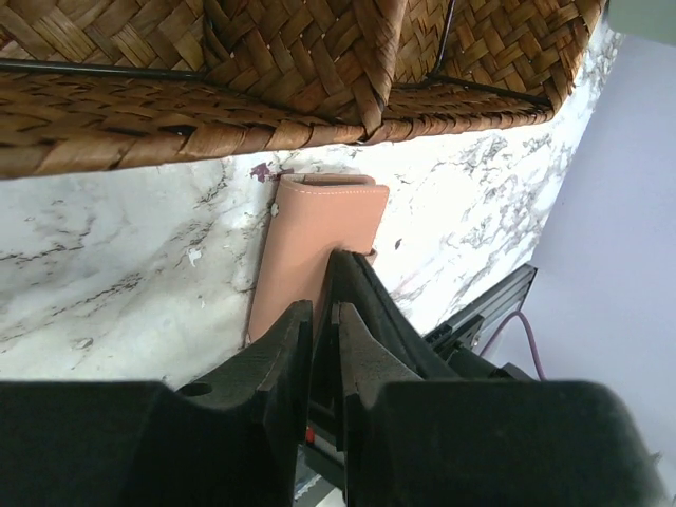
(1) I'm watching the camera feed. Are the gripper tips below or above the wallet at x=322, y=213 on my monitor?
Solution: below
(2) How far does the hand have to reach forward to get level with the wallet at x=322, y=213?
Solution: about 2.5 in
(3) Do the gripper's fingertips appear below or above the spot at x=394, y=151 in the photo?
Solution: below
